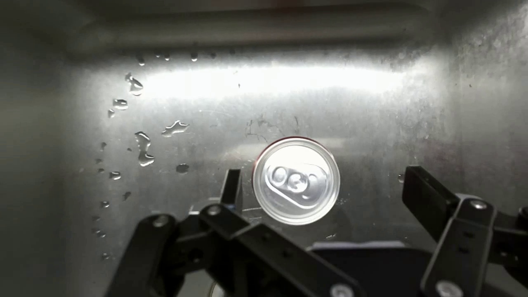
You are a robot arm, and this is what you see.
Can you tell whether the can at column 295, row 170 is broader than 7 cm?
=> Nope
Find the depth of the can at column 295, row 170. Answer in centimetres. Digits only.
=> 18.6
